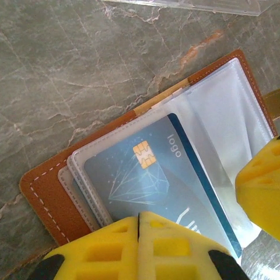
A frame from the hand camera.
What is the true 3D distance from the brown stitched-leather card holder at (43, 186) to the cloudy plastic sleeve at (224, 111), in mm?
110 millimetres.
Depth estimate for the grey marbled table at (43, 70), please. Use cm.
9.1 centimetres.
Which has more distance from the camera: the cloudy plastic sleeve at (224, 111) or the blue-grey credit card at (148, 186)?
The cloudy plastic sleeve.
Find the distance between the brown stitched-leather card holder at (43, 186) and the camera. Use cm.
8.4 centimetres.
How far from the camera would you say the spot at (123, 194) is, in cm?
9.7 centimetres.
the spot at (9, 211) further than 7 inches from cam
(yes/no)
No.
